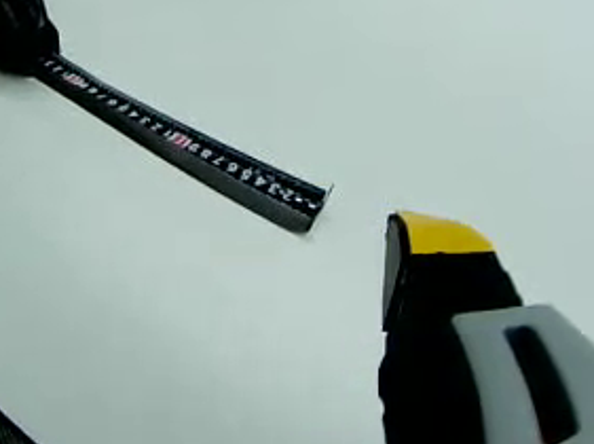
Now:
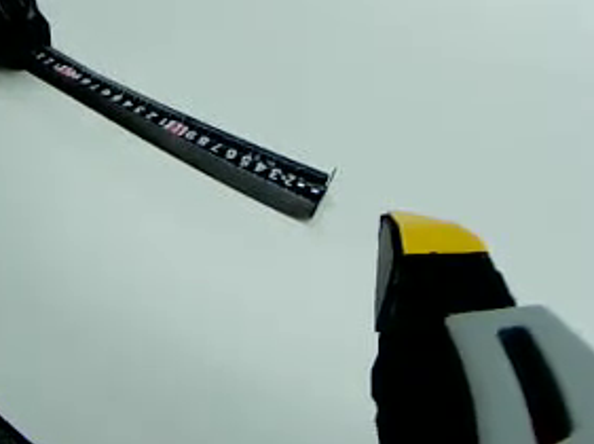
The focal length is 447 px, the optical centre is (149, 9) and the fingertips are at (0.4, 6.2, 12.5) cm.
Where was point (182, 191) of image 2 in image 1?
[183, 201]
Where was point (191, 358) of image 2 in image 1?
[187, 362]
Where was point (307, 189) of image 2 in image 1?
[305, 204]
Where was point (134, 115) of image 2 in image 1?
[139, 125]
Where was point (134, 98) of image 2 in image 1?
[140, 109]
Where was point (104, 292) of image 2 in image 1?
[104, 297]
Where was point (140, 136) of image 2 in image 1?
[144, 146]
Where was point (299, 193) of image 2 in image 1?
[296, 208]
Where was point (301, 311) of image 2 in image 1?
[295, 321]
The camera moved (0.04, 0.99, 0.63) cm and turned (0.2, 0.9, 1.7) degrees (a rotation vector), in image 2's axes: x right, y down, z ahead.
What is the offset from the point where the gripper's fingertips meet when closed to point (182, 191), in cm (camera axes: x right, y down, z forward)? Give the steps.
Match in image 1: (183, 201)
Lens distortion: too large to triangulate
Estimated depth ~ 25.2 cm
Right of the camera ~ 2.0 cm
Down from the camera ~ 10.9 cm
Offset = (right, down, depth) - fingertips = (2.0, 10.9, 25.2) - (0.4, 6.2, 12.5) = (1.6, 4.7, 12.7) cm
Between the fingers? no
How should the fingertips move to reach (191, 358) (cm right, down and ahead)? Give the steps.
Match in image 1: (187, 362)
Lens distortion: too large to triangulate
Estimated depth ~ 17.0 cm
Right of the camera ~ 2.1 cm
Down from the camera ~ 17.2 cm
Offset = (right, down, depth) - fingertips = (2.1, 17.2, 17.0) - (0.4, 6.2, 12.5) = (1.7, 11.0, 4.5) cm
Between the fingers? no
